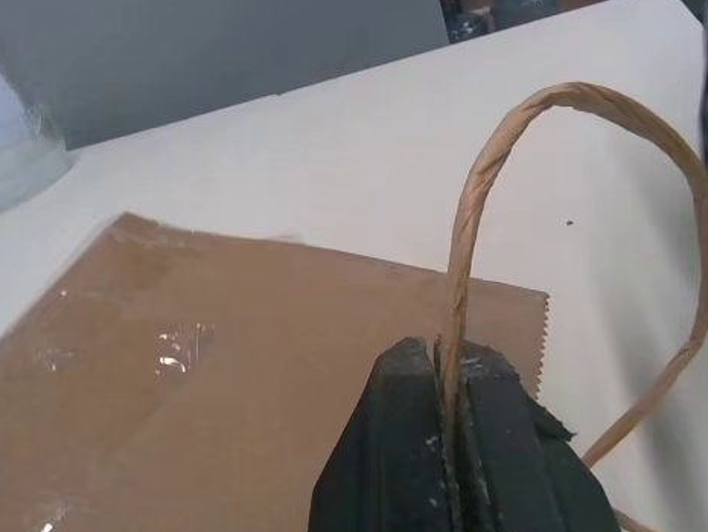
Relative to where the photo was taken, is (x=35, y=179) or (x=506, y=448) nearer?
(x=506, y=448)

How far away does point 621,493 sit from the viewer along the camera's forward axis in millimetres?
171

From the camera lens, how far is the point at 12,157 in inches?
25.22

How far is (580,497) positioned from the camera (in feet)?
0.201

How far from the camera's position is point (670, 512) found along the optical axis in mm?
162

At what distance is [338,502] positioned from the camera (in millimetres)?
61

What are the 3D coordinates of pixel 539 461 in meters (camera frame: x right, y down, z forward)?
(0.020, 0.021, 0.063)

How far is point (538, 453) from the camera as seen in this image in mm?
64

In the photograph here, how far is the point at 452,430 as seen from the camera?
70 millimetres

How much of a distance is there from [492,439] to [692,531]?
0.132 metres

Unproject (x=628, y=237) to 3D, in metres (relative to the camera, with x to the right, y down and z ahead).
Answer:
(0.121, -0.013, 0.261)

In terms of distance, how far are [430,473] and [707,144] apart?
0.122 m

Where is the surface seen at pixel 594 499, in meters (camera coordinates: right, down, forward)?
(0.026, 0.025, 0.062)

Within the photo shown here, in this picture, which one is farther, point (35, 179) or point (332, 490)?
point (35, 179)

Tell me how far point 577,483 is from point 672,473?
0.134 metres

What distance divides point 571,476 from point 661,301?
185mm

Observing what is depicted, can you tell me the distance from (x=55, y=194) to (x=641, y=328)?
23.65 inches

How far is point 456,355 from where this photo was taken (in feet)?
0.253

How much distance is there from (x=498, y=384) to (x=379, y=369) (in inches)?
0.61

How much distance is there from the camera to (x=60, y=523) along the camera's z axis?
223 mm
